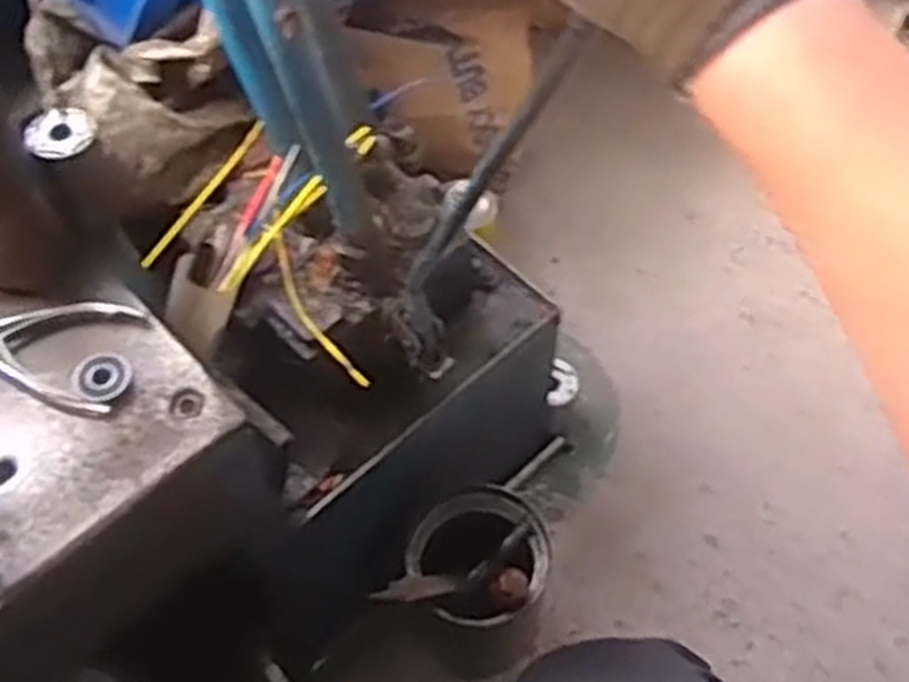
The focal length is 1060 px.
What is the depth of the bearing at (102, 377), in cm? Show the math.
Edge pixels: (72, 379), (133, 379)
Physical span ≈ 3.6 cm
Apparent span = 133 - 72 = 61 px
Depth = focal length × physical span / apparent span = 1060 × 3.6 / 61 = 62.6 cm
